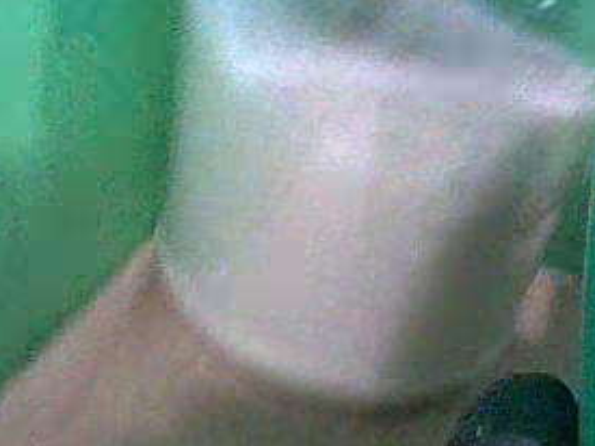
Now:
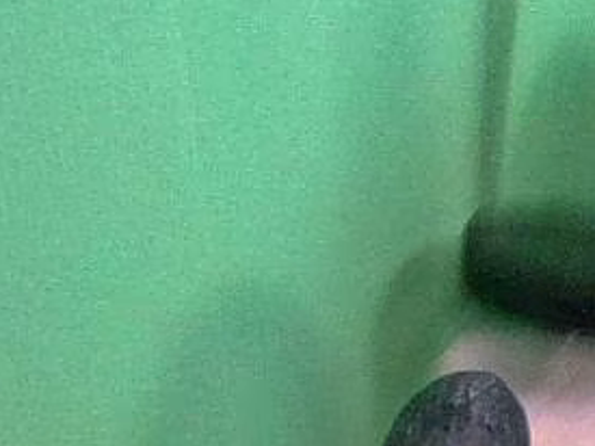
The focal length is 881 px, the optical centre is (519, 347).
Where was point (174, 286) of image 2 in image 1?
out of view
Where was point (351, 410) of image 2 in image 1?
[50, 27]
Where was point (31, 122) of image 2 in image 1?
out of view
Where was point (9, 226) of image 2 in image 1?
out of view
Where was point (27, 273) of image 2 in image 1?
out of view
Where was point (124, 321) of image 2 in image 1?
out of view
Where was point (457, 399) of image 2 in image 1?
on the gripper
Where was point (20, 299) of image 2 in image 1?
out of view
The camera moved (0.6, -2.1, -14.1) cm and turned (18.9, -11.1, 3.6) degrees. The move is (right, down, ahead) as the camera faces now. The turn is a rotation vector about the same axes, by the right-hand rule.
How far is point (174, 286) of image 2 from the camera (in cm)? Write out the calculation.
Match in image 1: out of view, so can't triangulate
Estimated depth: about 21.9 cm
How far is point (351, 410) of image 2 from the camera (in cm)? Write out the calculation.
Match in image 1: (50, 27)
Lens distortion: too large to triangulate
Estimated depth: about 33.9 cm
